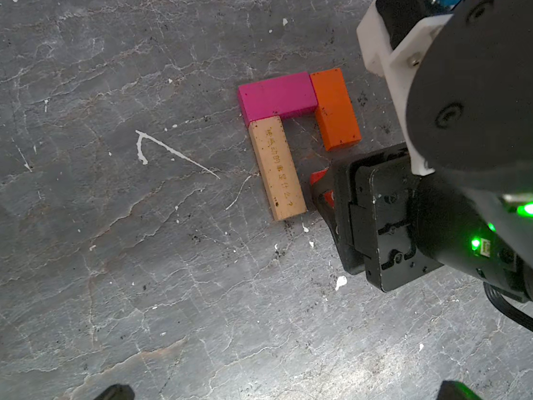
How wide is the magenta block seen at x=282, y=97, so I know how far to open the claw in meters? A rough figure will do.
0.03 m
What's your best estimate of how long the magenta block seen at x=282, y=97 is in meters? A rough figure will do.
0.06 m
